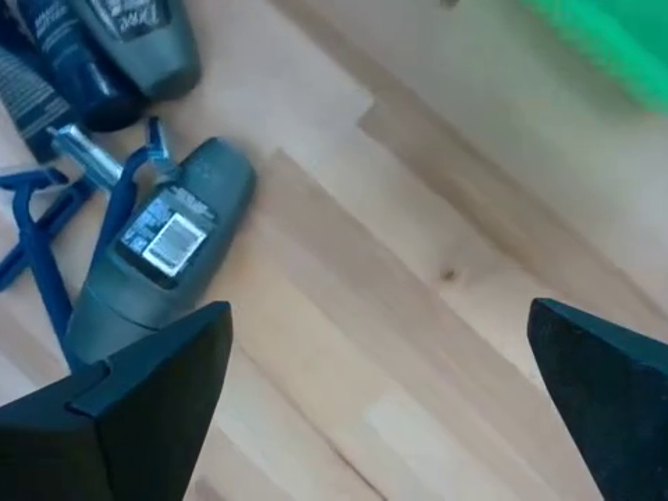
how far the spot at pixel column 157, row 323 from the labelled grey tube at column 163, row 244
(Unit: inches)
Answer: 1.4 in
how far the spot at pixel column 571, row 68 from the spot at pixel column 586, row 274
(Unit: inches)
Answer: 3.2 in
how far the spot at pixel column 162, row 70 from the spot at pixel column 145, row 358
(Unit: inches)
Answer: 5.9 in
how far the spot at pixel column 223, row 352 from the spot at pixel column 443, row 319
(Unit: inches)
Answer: 4.8 in
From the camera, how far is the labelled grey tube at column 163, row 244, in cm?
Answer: 18.9 cm
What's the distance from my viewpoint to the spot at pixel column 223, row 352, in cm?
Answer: 10.1 cm
